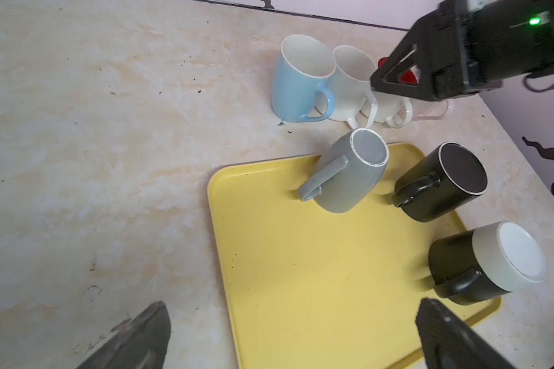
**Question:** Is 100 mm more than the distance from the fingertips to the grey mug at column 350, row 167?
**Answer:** nope

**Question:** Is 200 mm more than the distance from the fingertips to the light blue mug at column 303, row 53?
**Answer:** nope

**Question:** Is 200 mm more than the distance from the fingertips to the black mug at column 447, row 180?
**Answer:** nope

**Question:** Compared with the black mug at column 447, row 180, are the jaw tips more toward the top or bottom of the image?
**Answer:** bottom

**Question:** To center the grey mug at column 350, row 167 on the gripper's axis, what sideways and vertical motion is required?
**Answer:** right 68 mm, down 47 mm

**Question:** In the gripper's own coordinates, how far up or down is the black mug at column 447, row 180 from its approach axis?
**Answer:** down 77 mm

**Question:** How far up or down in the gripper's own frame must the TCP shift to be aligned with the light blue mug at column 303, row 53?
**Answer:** up 56 mm

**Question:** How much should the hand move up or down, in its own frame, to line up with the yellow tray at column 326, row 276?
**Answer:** down 169 mm

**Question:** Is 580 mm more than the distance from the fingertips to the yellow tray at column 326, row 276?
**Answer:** yep

